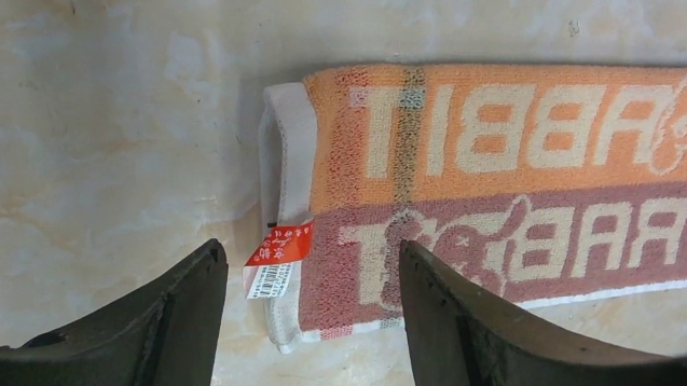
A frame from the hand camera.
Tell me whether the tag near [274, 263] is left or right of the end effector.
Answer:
It's left for the tag near [274, 263].
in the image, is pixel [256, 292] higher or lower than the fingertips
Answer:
Pixel [256, 292] is lower in the image.
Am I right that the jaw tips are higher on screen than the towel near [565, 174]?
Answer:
No.
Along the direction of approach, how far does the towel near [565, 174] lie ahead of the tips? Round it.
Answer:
The towel near [565, 174]: 3 inches.
